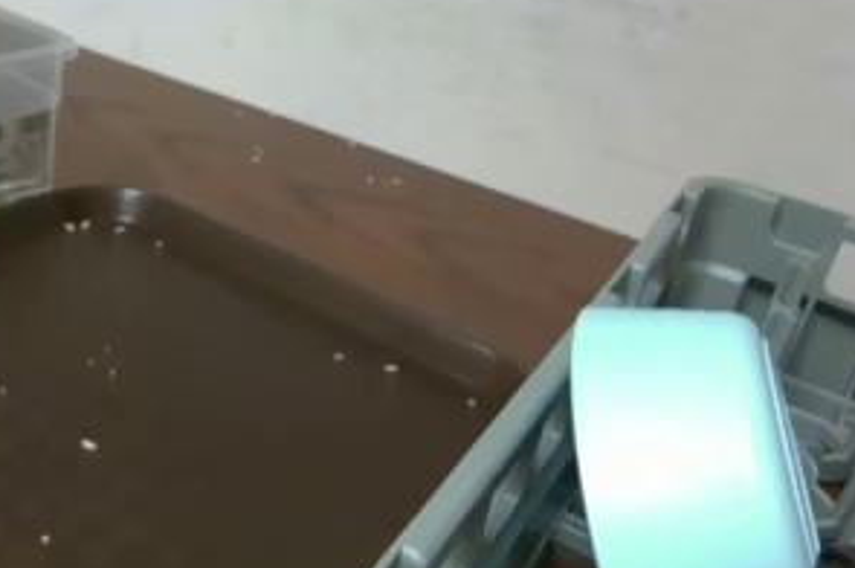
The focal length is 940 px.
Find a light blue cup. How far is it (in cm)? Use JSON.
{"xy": [691, 468], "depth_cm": 23.0}
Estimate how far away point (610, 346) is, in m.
0.255
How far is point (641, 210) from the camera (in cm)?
60.9
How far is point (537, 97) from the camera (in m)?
0.618
